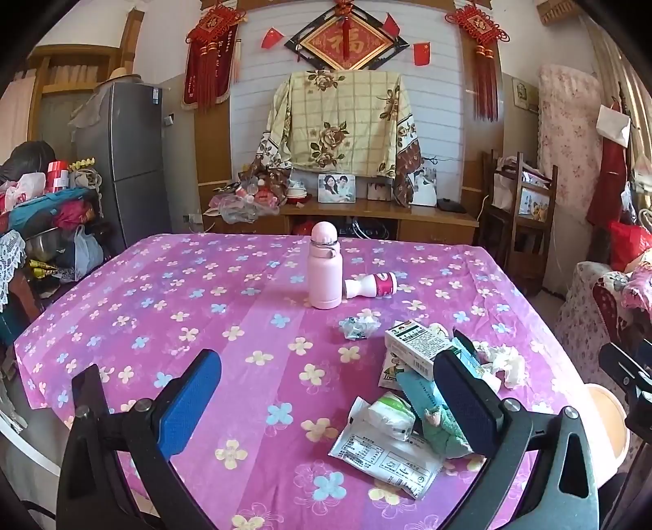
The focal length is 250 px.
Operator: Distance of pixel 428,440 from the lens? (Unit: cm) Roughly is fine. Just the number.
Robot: 22
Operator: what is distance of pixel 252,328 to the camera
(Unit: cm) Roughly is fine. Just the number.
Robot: 45
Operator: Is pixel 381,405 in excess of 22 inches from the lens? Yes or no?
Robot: No.
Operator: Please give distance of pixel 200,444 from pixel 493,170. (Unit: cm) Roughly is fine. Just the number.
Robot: 201
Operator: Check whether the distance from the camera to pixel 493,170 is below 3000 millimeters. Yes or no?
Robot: Yes.
